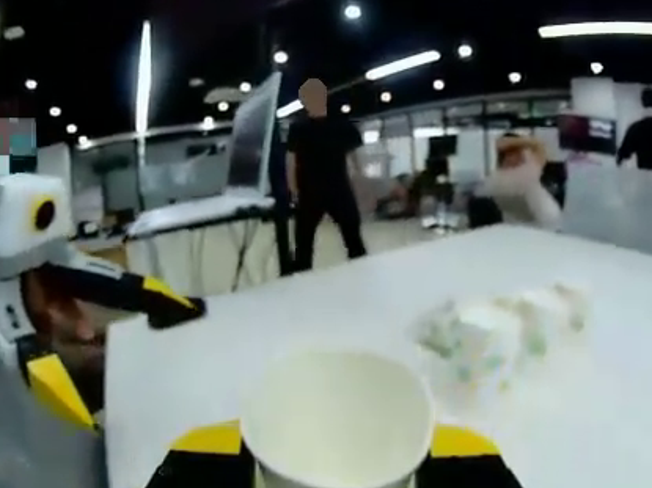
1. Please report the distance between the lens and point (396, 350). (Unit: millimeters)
approx. 352mm
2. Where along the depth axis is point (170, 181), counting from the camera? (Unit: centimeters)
approx. 571.8cm
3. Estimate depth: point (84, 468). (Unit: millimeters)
approx. 166mm
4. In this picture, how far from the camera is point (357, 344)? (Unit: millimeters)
approx. 373mm
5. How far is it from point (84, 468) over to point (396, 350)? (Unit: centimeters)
approx. 33.7cm
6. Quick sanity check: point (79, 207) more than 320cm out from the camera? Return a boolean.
true
